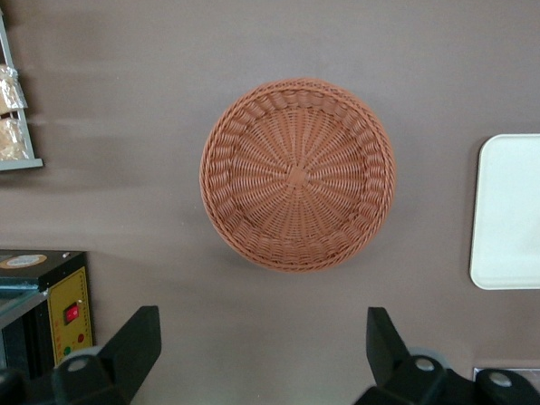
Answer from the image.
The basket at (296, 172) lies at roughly 56.6 cm from the camera.
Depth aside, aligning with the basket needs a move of 2.1 cm right and 2.8 cm up.
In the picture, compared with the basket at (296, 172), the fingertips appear lower.
